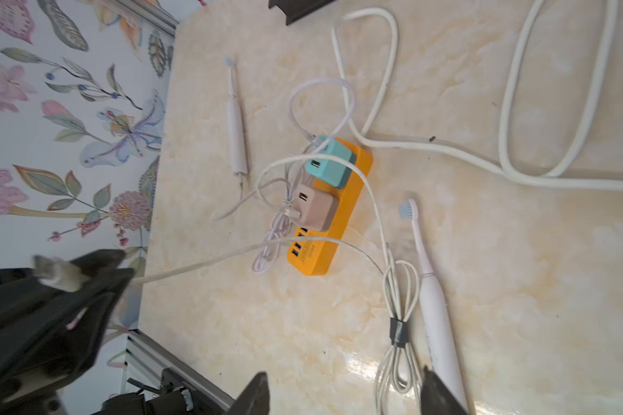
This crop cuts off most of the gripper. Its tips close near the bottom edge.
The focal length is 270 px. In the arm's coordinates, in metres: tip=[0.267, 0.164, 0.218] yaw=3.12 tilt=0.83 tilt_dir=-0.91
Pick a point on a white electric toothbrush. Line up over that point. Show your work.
White electric toothbrush: at (237, 154)
Spot straight below the gripper: (465, 321)
Error right in the picture ≈ -0.341 m
Error up in the picture ≈ 0.229 m
Picture right, in the arm's axes = (cos(yaw), sin(yaw)) = (cos(3.12), sin(3.12)) = (-1.000, 0.022)
Picture up, in the arm's axes = (-sin(yaw), cos(yaw)) = (-0.022, -1.000)
Move = error right * picture right + error up * picture up = -0.341 * (-1.000, 0.022) + 0.229 * (-0.022, -1.000) = (0.336, -0.237) m
New position = tip + move = (0.267, 0.164) + (0.336, -0.237) = (0.603, -0.073) m
Length of the move = sqrt(0.336^2 + (-0.237)^2) = 0.411 m
Already lined up (within 0.02 m)? 0.411 >= 0.02, so no
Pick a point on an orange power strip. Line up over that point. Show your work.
Orange power strip: at (311, 256)
Spot straight below the gripper: (465, 321)
Error right in the picture ≈ -0.165 m
Error up in the picture ≈ 0.061 m
Picture right, in the arm's axes = (cos(yaw), sin(yaw)) = (cos(3.12), sin(3.12)) = (-1.000, 0.022)
Picture up, in the arm's axes = (-sin(yaw), cos(yaw)) = (-0.022, -1.000)
Move = error right * picture right + error up * picture up = -0.165 * (-1.000, 0.022) + 0.061 * (-0.022, -1.000) = (0.164, -0.065) m
New position = tip + move = (0.267, 0.164) + (0.164, -0.065) = (0.431, 0.099) m
Length of the move = sqrt(0.164^2 + (-0.065)^2) = 0.176 m
Already lined up (within 0.02 m)? 0.176 >= 0.02, so no
